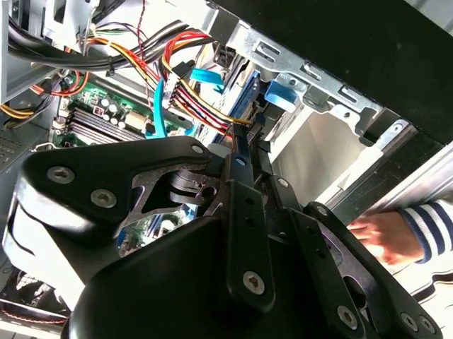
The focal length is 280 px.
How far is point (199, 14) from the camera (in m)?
0.12
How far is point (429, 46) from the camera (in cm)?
11.6
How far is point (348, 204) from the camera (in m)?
0.17
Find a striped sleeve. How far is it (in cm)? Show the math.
Pixel: (429, 222)
Edge pixels: (424, 205), (443, 253)
Size in pixels = √((443 - 424)² + (253 - 205)²) = 52 px
True size ≈ 6.6 cm
Depth = focal length × true size / size in pixels = 280 × 6.6 / 52 = 35.5 cm
